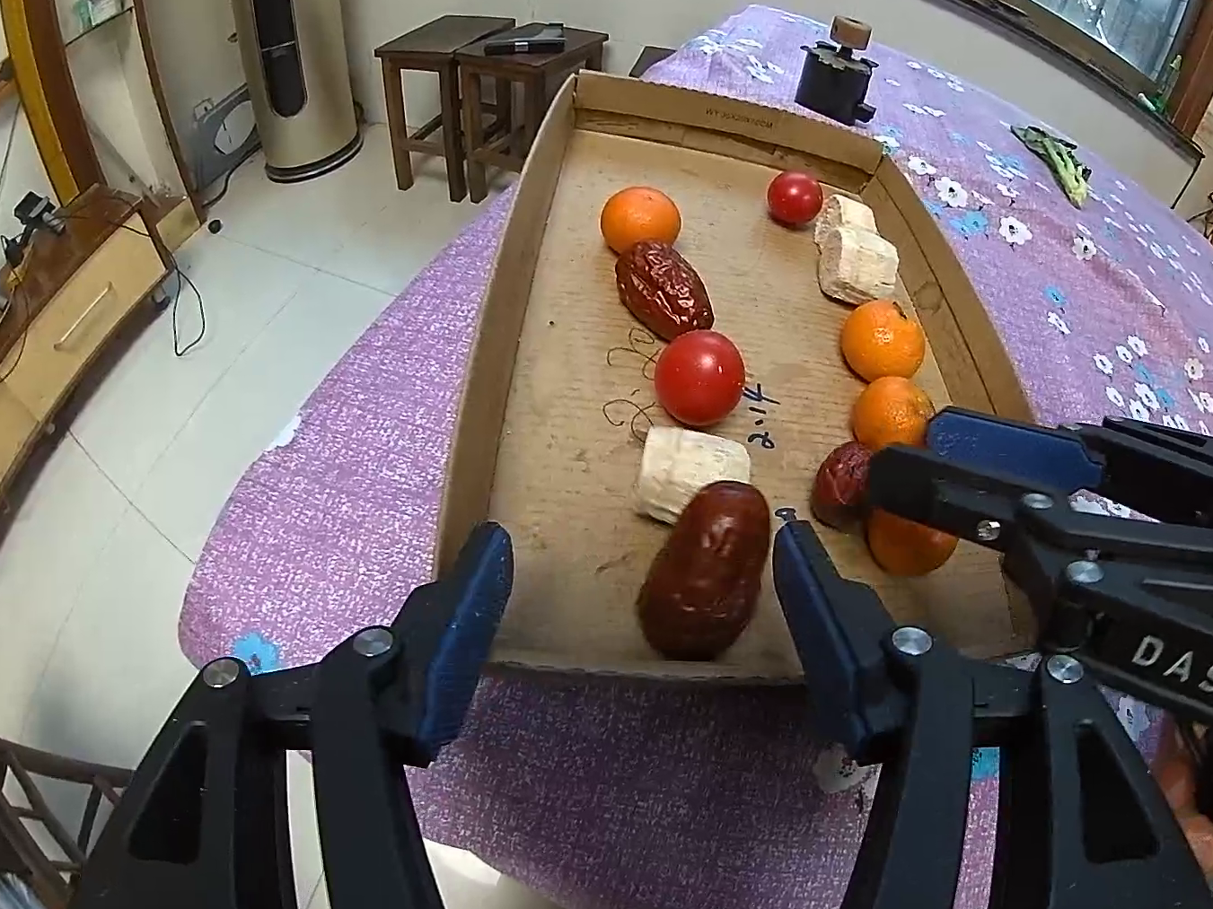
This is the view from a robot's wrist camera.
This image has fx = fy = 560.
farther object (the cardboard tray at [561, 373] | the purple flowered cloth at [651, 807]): the cardboard tray
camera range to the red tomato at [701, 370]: 168 millimeters
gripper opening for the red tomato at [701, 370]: 30 millimeters
